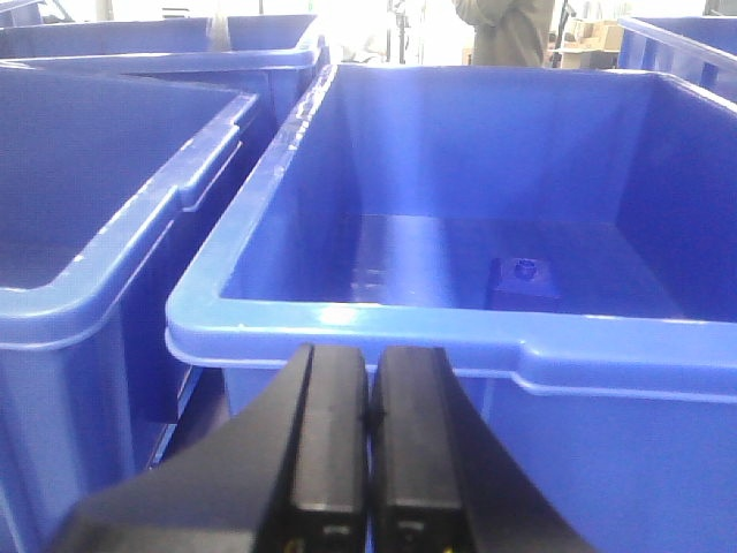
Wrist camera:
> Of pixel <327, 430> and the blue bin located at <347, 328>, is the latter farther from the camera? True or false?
true
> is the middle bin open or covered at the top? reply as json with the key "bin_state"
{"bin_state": "open"}
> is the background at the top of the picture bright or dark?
bright, nearly washed out
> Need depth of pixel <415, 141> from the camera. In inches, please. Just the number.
24.2
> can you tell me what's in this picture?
several large blue plastic bins side by side, with dark gripper fingers in front at the bottom and part of a person standing in the background.
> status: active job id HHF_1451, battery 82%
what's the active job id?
HHF_1451
